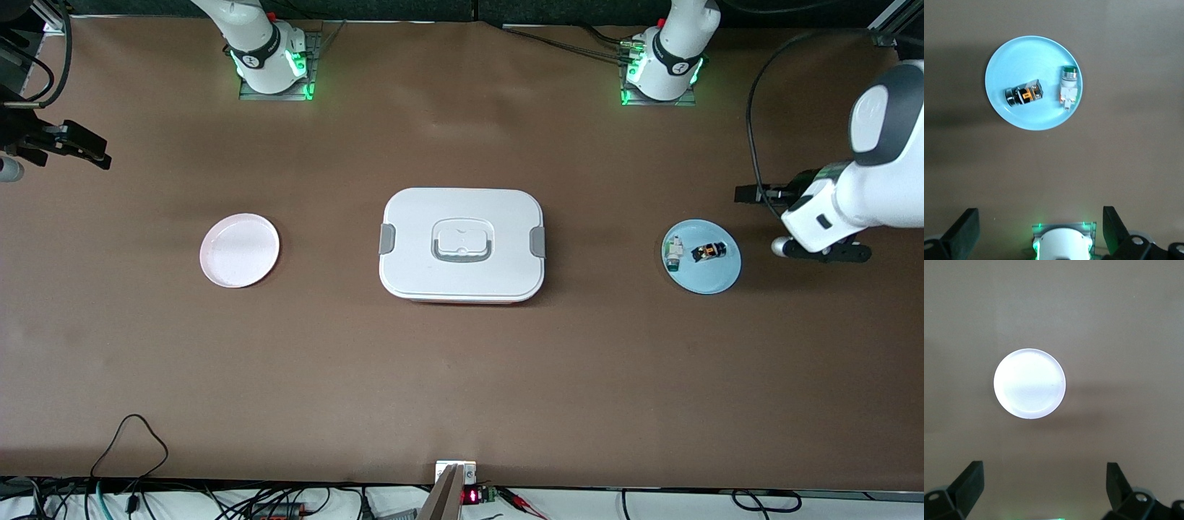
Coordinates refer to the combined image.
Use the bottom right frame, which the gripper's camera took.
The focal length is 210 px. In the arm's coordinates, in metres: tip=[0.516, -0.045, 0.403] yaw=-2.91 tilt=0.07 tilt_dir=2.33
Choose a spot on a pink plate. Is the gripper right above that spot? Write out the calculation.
Pink plate: pixel (1028, 383)
Spot straight below the gripper: (1050, 387)
Offset right in the image ≈ -0.057 m
Offset up in the image ≈ 0.009 m
Image right, in the arm's axes = (cos(yaw), sin(yaw)) = (cos(-2.91), sin(-2.91)) = (-0.973, -0.230)
Image up, in the arm's axes = (-sin(yaw), cos(yaw)) = (0.230, -0.973)
Move = offset right · image right + offset up · image up = -0.057 · (-0.973, -0.230) + 0.009 · (0.230, -0.973) = (0.058, 0.004) m
New position = tip + move = (0.516, -0.045) + (0.058, 0.004) = (0.574, -0.041) m
Length of the move = √(0.058² + 0.004²) = 0.058 m
Lined up (within 0.02 m)? 0.058 ≥ 0.02, so no
